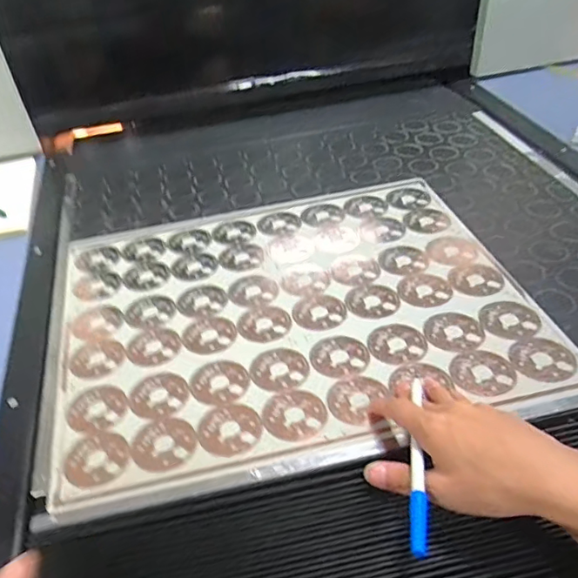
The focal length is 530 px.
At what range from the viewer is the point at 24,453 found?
1.469 ft

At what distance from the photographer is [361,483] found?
0.40m

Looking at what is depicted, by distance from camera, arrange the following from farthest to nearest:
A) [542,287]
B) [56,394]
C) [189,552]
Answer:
[542,287] → [56,394] → [189,552]

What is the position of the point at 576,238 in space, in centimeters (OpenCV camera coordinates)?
(33.9, -5.3, 66.4)

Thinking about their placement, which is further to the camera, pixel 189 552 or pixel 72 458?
pixel 72 458

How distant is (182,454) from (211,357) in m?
0.12

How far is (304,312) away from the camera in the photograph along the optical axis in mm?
581

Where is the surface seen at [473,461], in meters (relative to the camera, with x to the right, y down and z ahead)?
(0.124, 0.117, 0.349)

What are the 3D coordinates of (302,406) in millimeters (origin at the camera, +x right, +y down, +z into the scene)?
(12, 109, 478)

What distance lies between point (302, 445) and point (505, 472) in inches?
6.72

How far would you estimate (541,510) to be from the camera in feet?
1.05

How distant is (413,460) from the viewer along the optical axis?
0.39 metres

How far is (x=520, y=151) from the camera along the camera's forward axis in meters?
0.84

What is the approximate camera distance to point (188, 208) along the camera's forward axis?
30.23 inches

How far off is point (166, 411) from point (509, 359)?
0.33 metres

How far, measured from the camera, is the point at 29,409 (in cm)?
49.0

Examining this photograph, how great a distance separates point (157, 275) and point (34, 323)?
6.03 inches

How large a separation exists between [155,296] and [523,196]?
49.3 centimetres

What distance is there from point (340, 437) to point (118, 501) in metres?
0.20

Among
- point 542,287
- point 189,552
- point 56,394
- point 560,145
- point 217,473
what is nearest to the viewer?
point 189,552

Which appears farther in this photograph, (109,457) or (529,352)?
(529,352)

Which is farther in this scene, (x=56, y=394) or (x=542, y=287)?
(x=542, y=287)

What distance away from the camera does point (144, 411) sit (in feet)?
1.58
